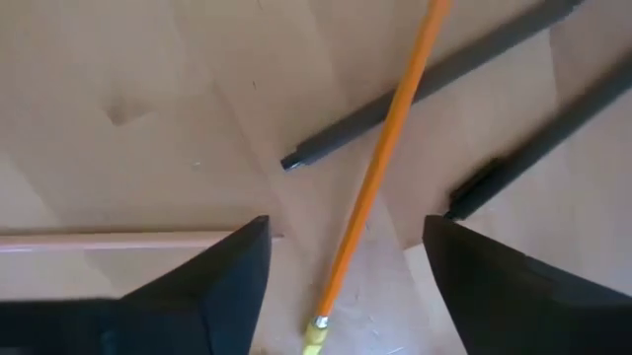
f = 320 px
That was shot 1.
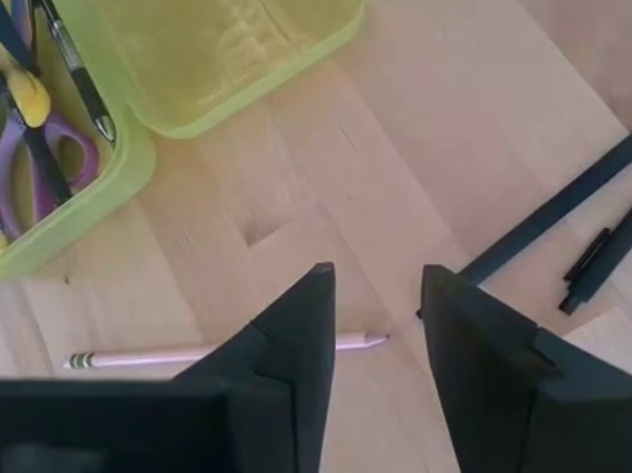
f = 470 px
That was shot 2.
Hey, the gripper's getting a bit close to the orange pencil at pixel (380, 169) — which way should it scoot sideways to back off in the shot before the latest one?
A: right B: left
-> B: left
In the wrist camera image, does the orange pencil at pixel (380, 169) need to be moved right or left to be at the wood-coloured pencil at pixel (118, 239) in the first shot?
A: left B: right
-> A: left
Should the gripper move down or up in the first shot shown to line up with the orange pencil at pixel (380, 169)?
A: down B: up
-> B: up
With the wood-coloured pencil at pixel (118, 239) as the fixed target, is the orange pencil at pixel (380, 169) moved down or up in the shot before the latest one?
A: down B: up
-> A: down
